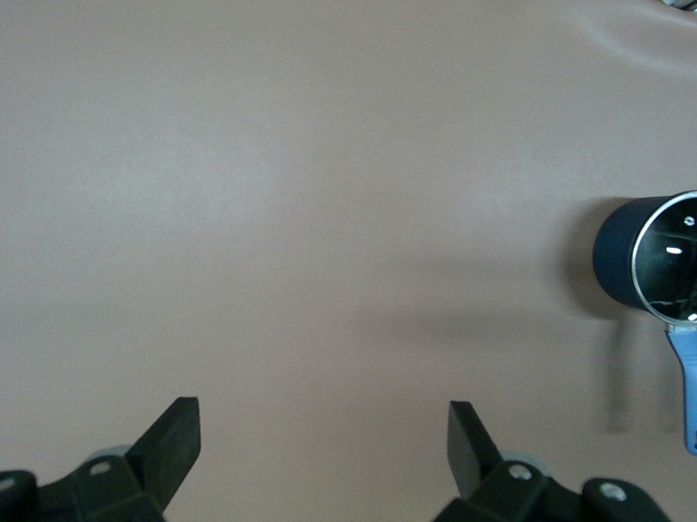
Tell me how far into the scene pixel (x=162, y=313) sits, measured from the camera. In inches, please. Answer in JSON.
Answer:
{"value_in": 22.8}
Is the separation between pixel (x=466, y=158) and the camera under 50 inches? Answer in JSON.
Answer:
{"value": true}
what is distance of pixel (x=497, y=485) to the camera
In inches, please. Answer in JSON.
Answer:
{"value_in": 4.0}
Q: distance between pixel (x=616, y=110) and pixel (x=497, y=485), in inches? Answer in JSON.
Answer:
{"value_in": 25.6}
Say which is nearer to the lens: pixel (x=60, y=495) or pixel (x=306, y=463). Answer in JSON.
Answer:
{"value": "pixel (x=60, y=495)"}
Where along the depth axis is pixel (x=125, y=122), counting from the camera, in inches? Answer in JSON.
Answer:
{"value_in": 21.6}
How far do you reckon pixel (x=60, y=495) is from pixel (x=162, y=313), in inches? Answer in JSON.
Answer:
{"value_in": 20.1}
